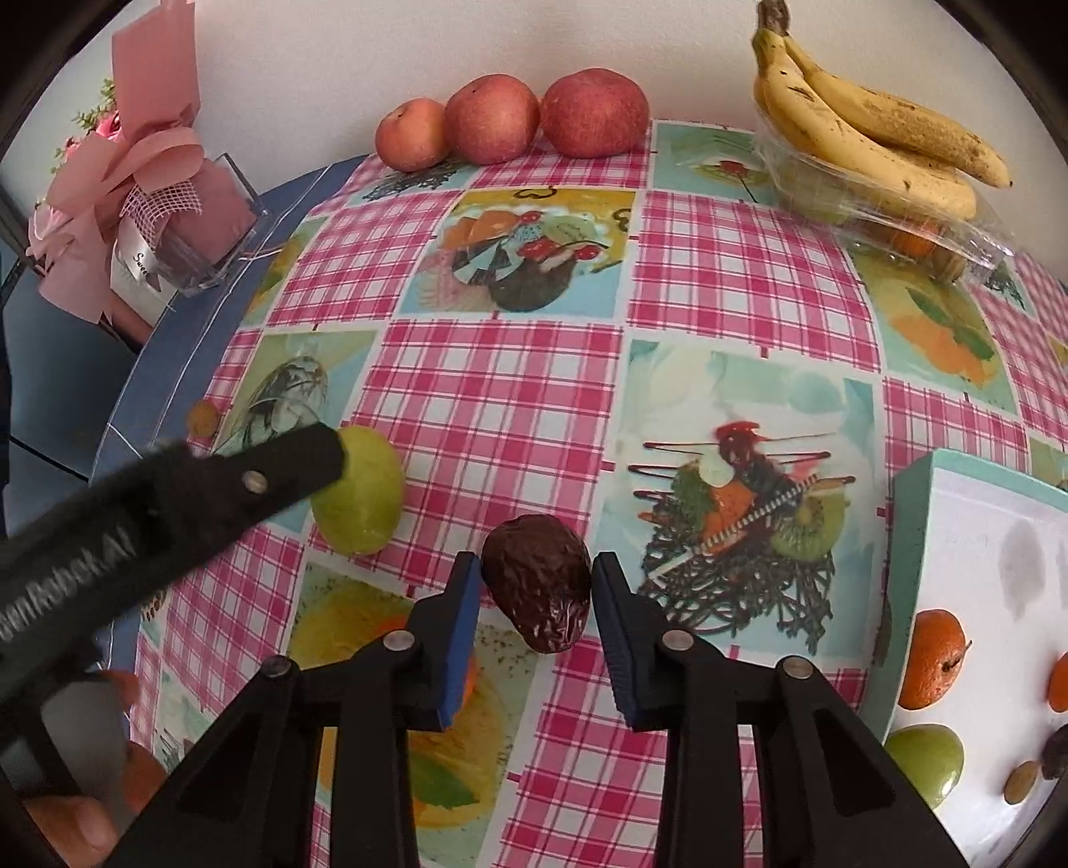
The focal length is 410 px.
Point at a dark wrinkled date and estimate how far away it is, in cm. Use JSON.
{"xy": [539, 579], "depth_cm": 10.8}
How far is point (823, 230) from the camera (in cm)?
16.9
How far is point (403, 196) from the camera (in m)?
0.253
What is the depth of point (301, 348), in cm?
21.6
